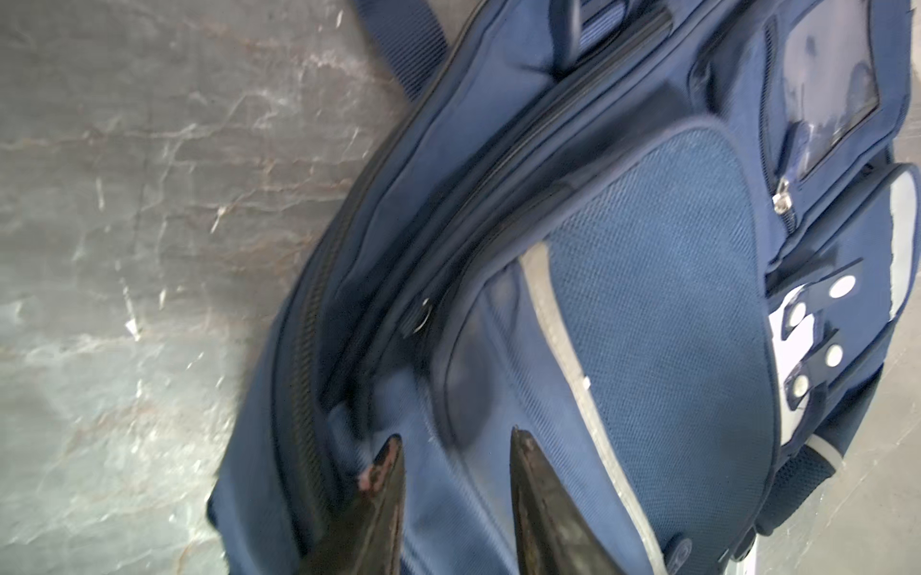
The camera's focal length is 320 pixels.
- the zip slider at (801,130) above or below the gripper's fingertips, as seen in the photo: Above
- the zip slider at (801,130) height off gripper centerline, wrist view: Up 7.6 cm
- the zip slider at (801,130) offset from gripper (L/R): Right 17.8 cm
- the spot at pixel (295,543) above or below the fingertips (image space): Below
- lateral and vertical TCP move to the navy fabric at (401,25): Left 2.1 cm, up 11.3 cm
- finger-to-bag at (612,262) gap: 7.9 cm
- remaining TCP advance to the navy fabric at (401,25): 9.3 cm
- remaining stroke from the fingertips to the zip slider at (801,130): 11.5 cm
